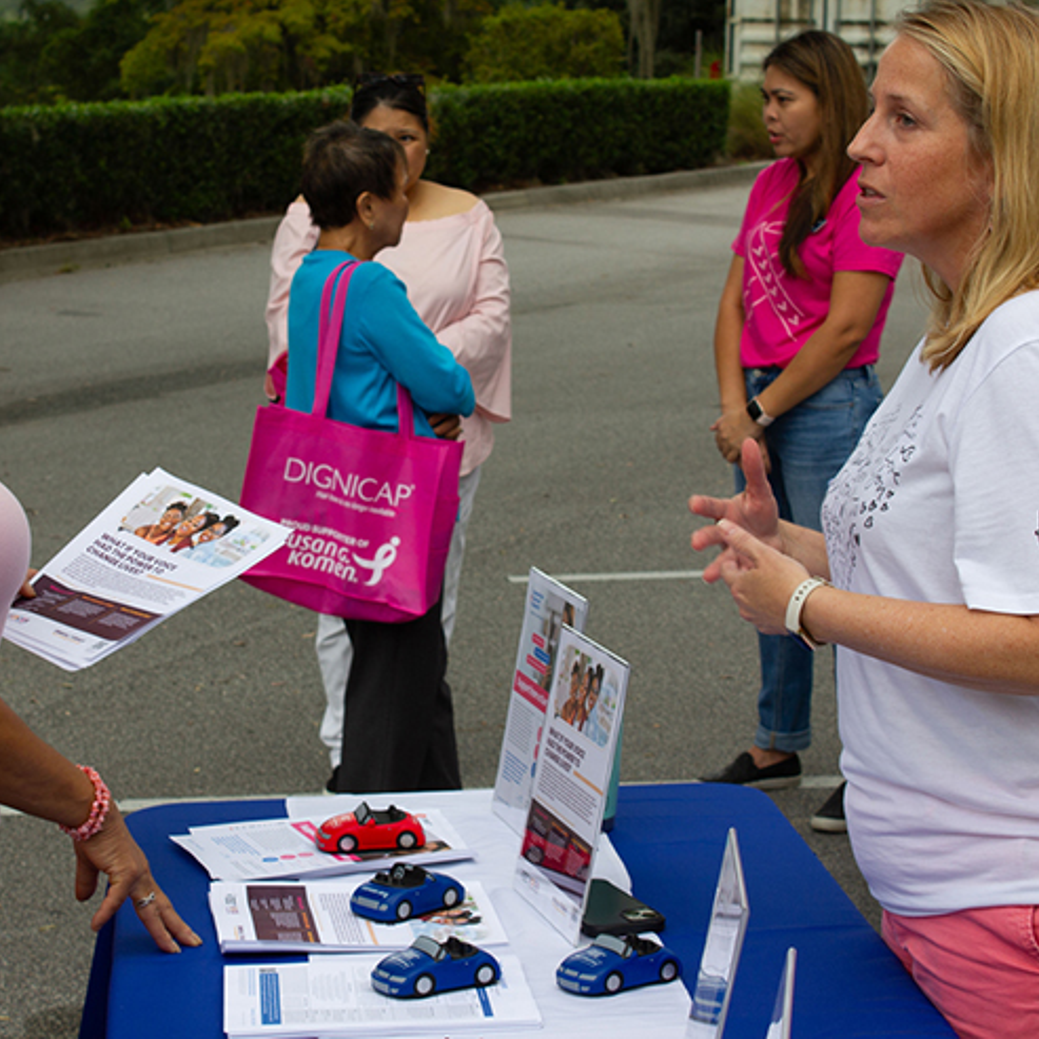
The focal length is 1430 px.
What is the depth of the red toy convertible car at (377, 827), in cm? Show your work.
Opposite edges: (315, 838), (423, 830)
Real size across the view ≈ 17.6 cm
Size in the image = √((423 − 315)² + (838 − 830)²) = 108 px
Distance from the camera = focal length × real size ÷ size in the image = 1430 × 17.6 ÷ 108 = 233.0 cm
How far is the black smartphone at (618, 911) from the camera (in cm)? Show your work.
Opposite edges: (581, 920), (665, 920)
Real size across the view ≈ 12.4 cm
Size in the image = 665 − 581 = 84 px
Distance from the camera = focal length × real size ÷ size in the image = 1430 × 12.4 ÷ 84 = 211.1 cm
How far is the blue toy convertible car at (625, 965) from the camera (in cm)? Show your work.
Opposite edges: (556, 971), (678, 960)
Real size across the view ≈ 16.9 cm
Size in the image = √((678 − 556)² + (971 − 960)²) = 122 px
Distance from the camera = focal length × real size ÷ size in the image = 1430 × 16.9 ÷ 122 = 198.1 cm
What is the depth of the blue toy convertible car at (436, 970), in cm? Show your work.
Opposite edges: (371, 982), (497, 960)
Real size across the view ≈ 17.2 cm
Size in the image = √((497 − 371)² + (982 − 960)²) = 128 px
Distance from the camera = focal length × real size ÷ size in the image = 1430 × 17.2 ÷ 128 = 192.2 cm
